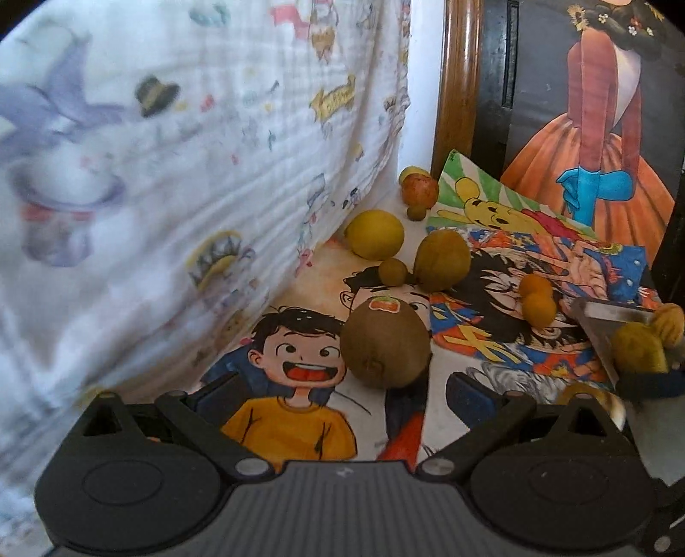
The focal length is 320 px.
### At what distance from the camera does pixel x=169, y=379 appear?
It's roughly 4.6 inches from the lens.

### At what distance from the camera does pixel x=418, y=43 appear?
It's roughly 17.9 inches from the lens.

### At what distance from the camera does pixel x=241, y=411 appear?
It's roughly 6.6 inches from the lens.

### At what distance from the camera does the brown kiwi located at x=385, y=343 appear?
It's roughly 6.8 inches from the lens.

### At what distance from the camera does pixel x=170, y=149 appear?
It's roughly 3.5 inches from the lens.

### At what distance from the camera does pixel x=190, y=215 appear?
It's roughly 4.2 inches from the lens.

